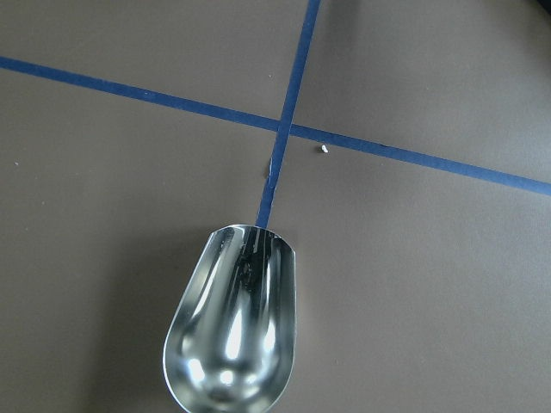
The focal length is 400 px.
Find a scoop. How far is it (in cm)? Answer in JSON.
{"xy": [228, 354], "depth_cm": 31.0}
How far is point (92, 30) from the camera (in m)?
0.344
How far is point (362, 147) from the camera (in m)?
0.344
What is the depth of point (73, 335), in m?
0.331
